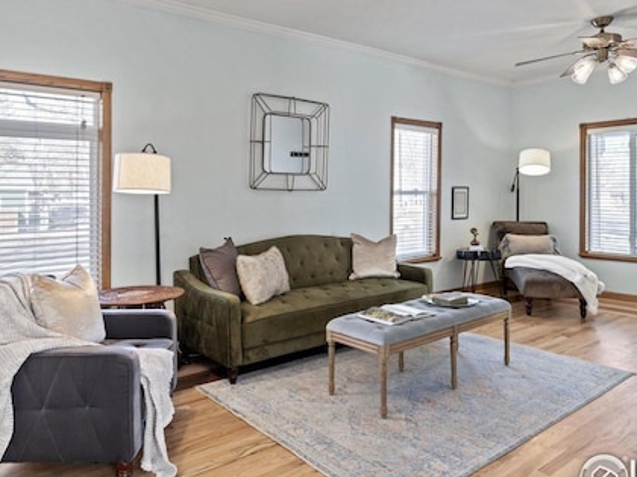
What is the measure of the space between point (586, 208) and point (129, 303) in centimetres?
552

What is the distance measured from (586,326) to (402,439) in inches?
125

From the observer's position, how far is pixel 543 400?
3227 millimetres

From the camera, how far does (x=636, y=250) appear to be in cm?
601

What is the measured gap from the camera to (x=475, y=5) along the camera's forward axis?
3967 millimetres

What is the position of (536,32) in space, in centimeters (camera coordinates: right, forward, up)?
(198, 466, 190)

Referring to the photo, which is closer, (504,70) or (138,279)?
(138,279)

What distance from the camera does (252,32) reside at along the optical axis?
4.29 metres

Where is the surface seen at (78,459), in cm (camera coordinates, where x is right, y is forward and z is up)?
(-102, 212, -93)

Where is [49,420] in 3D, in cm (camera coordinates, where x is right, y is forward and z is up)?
(-113, 208, -76)

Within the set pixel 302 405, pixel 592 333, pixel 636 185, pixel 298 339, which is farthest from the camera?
pixel 636 185

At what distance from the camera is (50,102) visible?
10.8ft

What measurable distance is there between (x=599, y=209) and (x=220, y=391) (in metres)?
5.14

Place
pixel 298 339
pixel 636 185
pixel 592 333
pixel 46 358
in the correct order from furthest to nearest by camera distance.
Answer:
pixel 636 185 > pixel 592 333 > pixel 298 339 > pixel 46 358

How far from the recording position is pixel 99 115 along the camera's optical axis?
349 centimetres

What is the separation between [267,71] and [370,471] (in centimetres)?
335

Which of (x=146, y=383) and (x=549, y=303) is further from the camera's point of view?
(x=549, y=303)

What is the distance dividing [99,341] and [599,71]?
6.14 metres

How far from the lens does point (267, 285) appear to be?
3.83 meters

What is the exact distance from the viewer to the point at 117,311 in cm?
288

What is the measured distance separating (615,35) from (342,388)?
368cm

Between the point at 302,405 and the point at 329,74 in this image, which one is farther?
the point at 329,74

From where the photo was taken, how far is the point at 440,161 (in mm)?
6047
